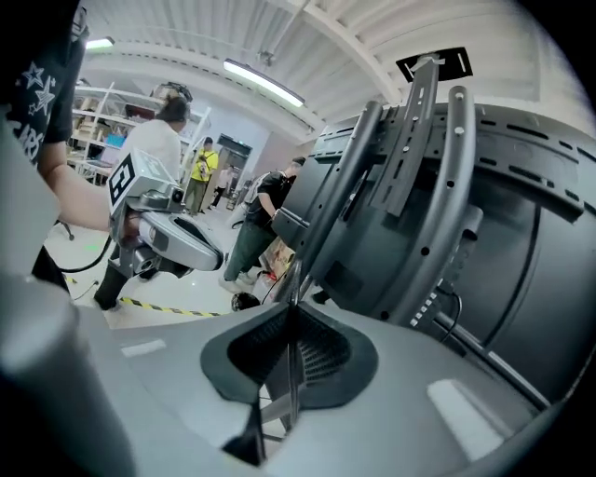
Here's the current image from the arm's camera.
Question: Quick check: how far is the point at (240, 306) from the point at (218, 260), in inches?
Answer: 42.1 in

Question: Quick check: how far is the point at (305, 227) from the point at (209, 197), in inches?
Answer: 157.6 in

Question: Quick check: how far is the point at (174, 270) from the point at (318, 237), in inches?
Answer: 10.1 in

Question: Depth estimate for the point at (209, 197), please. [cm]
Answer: About 346.6 cm.

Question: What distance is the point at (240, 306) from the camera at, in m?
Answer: Roughly 0.991 m from the viewpoint.

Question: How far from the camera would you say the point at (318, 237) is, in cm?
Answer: Close to 29.7 cm.

